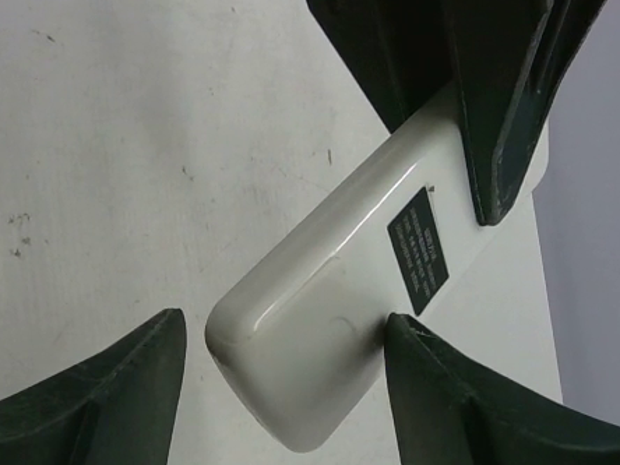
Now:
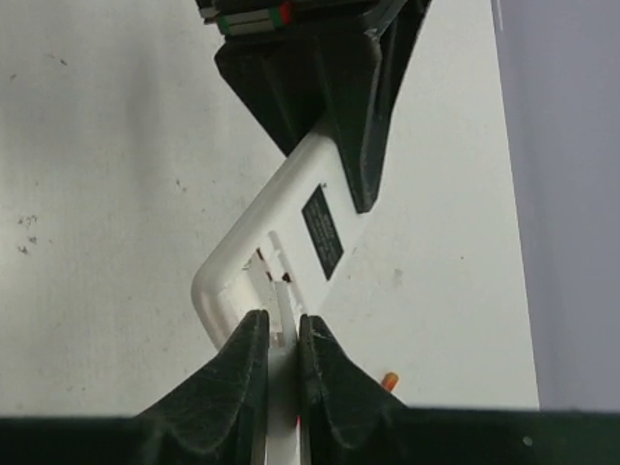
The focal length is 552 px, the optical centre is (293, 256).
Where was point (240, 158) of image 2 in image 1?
[250, 141]
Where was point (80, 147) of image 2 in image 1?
[74, 134]
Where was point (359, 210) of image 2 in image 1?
moved
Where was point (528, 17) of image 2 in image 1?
out of view
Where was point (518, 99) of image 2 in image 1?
hidden
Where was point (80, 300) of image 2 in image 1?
[82, 306]
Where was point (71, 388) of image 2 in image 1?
hidden
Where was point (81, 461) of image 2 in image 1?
on the gripper
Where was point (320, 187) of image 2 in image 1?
moved
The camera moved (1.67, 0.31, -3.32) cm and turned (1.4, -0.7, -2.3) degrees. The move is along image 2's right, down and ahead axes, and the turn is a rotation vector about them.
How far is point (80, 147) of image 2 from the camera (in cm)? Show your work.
In image 1: (74, 134)
Lens distortion: small
With the camera's turn undone = (74, 134) rotated by (-1.4, 0.7, 2.3) degrees = (88, 140)
Shift in x = 88 - 80 = 8 px, too small to triangulate
Estimated depth ≈ 32.3 cm
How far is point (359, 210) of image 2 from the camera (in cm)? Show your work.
In image 1: it moved, so can't triangulate
Estimated depth ≈ 23.6 cm
